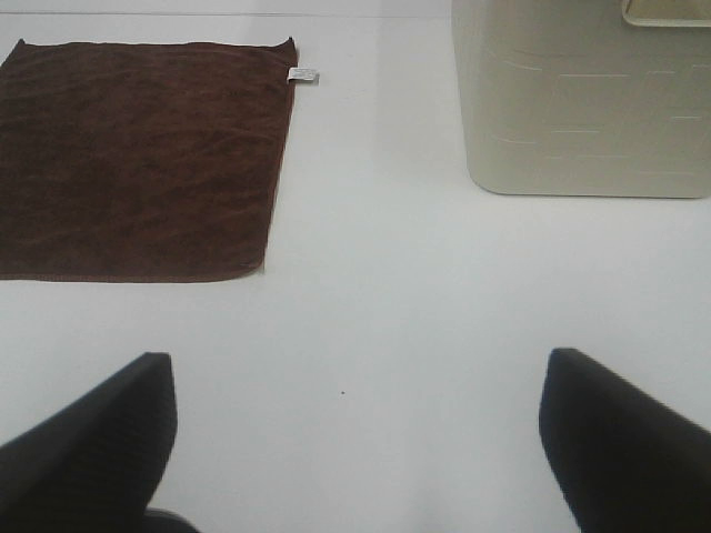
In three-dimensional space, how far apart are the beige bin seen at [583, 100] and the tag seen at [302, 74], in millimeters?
303
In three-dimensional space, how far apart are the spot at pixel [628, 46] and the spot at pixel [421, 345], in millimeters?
242
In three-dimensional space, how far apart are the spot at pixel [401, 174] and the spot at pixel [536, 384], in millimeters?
219
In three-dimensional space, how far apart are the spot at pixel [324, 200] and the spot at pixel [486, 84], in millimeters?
163
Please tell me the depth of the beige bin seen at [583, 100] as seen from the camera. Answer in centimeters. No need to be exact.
40
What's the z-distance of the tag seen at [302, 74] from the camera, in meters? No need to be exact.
0.59
